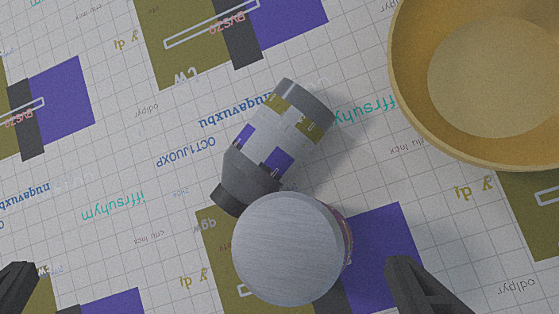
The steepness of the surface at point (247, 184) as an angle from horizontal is 40 degrees.
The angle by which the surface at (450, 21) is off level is 44 degrees.
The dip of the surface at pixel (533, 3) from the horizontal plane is 46 degrees.
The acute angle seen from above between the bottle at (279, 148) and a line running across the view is 51 degrees.
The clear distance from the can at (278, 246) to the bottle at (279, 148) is 0.5 in.
